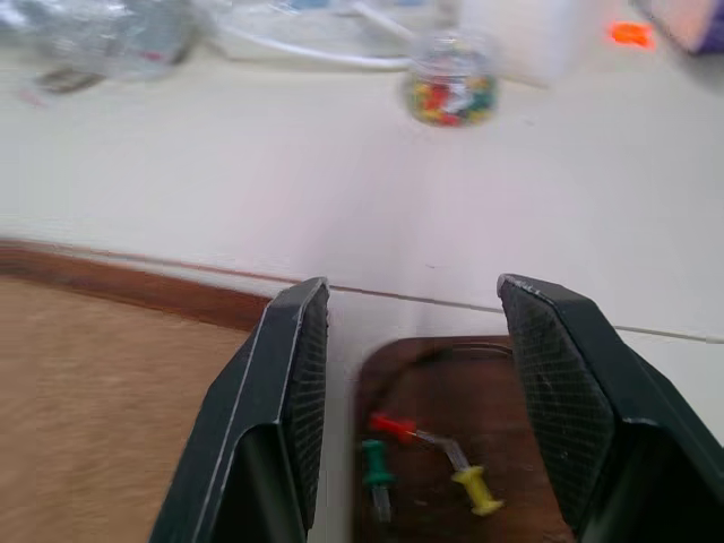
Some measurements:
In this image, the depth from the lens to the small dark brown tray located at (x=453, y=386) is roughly 0.159 metres.
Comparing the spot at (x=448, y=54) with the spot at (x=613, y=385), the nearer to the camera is the spot at (x=613, y=385).
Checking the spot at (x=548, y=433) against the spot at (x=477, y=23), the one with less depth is the spot at (x=548, y=433).
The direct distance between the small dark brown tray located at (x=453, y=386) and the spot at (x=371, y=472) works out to 0.041 metres.
